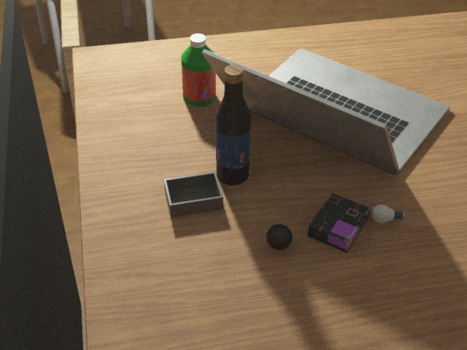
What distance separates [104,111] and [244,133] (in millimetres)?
359

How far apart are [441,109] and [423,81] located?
0.112 metres

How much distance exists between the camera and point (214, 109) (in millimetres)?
1499

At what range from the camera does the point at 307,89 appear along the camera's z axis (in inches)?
60.21

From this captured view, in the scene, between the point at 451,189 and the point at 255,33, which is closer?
the point at 451,189

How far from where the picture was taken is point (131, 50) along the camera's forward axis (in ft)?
5.406

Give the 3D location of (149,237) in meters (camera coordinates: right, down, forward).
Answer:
(-0.140, 0.104, 1.249)

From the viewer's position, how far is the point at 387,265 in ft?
3.967

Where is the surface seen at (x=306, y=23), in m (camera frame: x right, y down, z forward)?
(0.337, -0.702, 3.463)

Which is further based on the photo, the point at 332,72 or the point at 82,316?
the point at 82,316

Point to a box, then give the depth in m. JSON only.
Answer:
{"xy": [338, 222], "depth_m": 1.239}

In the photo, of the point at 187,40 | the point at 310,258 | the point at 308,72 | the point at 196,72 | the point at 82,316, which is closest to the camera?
the point at 310,258

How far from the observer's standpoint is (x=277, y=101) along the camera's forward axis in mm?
1333

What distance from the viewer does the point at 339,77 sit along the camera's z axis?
156.1 cm

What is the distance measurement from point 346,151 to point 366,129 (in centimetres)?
18.5

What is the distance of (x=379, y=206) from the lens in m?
1.263

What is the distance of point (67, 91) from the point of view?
3.066 m

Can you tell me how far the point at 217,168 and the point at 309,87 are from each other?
316mm

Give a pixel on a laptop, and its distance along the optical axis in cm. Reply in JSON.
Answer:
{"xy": [337, 121], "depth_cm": 125.2}
